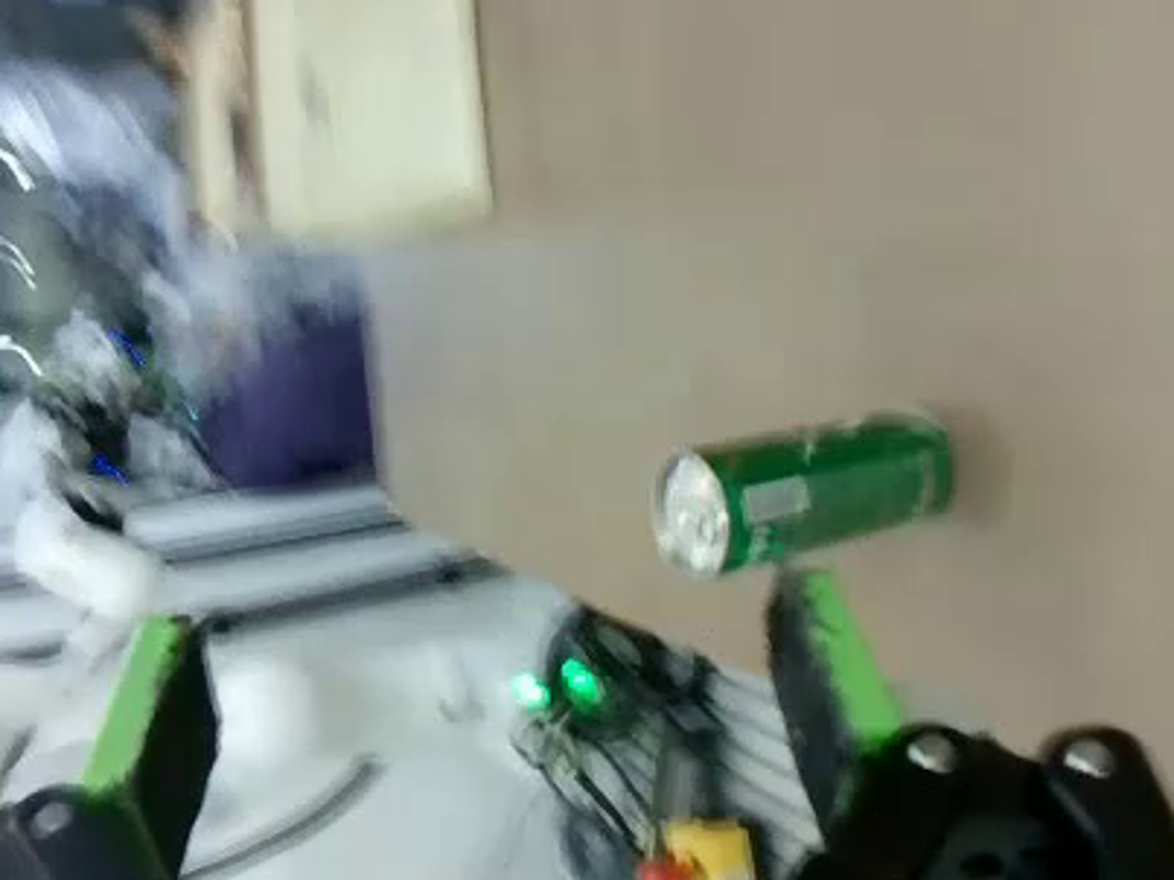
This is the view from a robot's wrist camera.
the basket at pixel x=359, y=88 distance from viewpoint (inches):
33
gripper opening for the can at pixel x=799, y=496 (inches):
2
